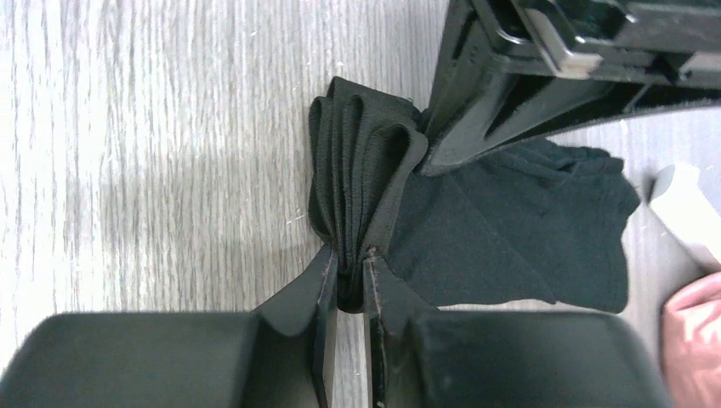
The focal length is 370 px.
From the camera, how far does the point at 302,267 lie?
0.15 metres

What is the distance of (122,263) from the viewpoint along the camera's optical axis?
124 millimetres

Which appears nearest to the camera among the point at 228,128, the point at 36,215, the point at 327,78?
the point at 36,215

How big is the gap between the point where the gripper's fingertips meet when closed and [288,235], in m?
0.03

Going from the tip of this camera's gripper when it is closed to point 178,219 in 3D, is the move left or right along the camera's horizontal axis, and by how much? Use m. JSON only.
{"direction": "left", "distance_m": 0.062}

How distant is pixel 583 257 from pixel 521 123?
0.13m

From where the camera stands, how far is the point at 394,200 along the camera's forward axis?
0.14 meters

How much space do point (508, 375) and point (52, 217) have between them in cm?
13.9

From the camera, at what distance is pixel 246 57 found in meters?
0.15

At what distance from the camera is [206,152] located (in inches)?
5.45

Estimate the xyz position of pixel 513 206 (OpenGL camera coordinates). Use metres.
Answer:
(0.090, 0.001, -0.209)

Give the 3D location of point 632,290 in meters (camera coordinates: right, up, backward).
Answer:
(0.216, -0.064, -0.285)

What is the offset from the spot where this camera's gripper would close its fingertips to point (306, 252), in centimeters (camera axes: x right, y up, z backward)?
(-1.8, -0.1, -0.7)

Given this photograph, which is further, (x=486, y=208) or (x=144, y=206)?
(x=486, y=208)

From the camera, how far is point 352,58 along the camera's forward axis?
17.1 centimetres

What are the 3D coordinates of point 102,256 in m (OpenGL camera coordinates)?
(-0.084, -0.016, -0.121)

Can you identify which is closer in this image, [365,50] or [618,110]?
[618,110]

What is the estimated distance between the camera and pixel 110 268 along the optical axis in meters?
0.12

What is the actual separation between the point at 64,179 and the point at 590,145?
0.30m

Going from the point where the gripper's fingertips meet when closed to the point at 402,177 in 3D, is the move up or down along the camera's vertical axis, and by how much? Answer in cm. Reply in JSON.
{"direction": "up", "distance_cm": 3.0}

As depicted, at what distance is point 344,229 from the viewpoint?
0.13 meters

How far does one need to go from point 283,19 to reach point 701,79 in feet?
0.48

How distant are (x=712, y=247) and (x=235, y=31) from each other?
415 mm

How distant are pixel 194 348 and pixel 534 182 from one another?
223mm

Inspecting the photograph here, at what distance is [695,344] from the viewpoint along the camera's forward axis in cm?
28.4

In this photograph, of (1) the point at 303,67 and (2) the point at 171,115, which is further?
(1) the point at 303,67

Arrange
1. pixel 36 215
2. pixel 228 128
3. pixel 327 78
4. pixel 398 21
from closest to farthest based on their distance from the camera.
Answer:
1. pixel 36 215
2. pixel 228 128
3. pixel 327 78
4. pixel 398 21
